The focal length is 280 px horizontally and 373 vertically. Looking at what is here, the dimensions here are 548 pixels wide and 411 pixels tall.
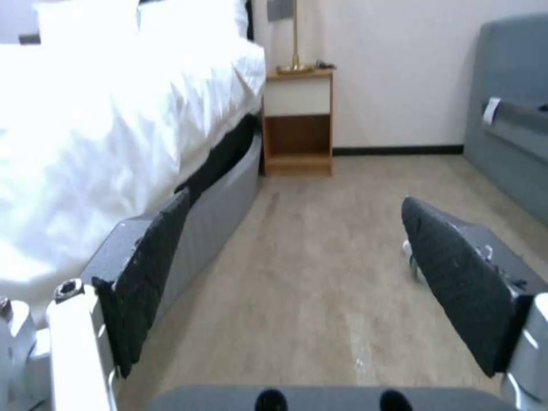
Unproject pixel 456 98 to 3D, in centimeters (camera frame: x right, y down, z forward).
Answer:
(110.6, -48.5, 167.3)

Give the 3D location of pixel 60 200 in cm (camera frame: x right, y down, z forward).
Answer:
(-29.0, -0.5, 37.2)

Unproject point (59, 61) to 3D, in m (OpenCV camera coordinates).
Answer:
(-0.327, -0.164, 0.418)

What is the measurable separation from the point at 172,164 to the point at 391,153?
157.1 centimetres

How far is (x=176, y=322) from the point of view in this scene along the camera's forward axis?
797 mm

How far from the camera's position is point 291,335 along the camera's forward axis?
737 mm

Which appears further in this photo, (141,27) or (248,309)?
(141,27)

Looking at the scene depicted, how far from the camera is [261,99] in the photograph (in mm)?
1541

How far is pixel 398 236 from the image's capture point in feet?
3.54

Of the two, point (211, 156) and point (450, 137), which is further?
point (450, 137)

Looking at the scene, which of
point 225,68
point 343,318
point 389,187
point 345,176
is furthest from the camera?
point 345,176

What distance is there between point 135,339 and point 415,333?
2.562 feet

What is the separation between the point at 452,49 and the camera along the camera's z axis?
160.9 centimetres

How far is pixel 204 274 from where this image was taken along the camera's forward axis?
0.96m

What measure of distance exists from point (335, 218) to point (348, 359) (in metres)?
0.60

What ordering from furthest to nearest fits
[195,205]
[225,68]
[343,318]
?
[225,68]
[195,205]
[343,318]

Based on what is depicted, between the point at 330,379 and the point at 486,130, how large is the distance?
1.40 meters

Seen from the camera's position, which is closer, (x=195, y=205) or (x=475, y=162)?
(x=195, y=205)

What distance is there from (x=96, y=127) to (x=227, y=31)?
4.069ft

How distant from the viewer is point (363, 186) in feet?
4.83

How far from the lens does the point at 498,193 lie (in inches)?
51.54

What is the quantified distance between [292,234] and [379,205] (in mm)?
449

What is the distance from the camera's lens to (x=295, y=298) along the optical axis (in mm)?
844
